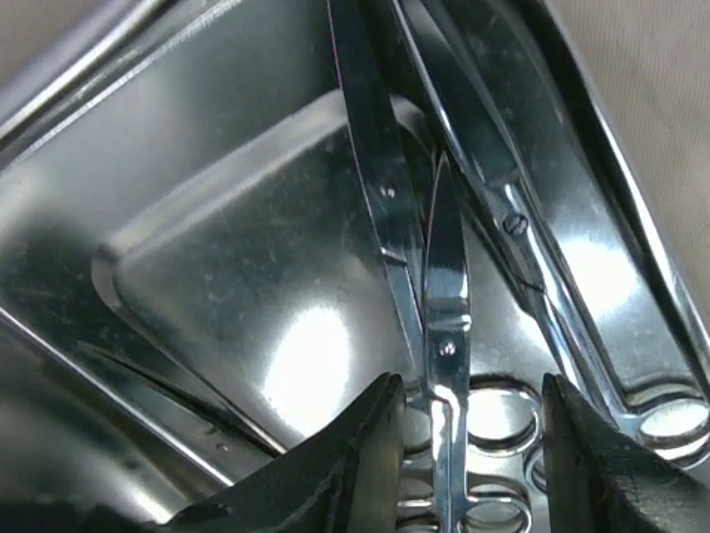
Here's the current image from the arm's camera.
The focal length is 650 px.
- Distance from camera: which is greater, the tray at pixel (x=24, y=243) or the surface at (x=12, y=387)? Write "missing" for anything that's not in the picture.
= surface at (x=12, y=387)
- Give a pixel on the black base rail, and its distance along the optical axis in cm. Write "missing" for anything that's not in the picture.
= missing
- What depth does the camera see the surface at (x=101, y=164) at (cm)? Number only.
= 14.9
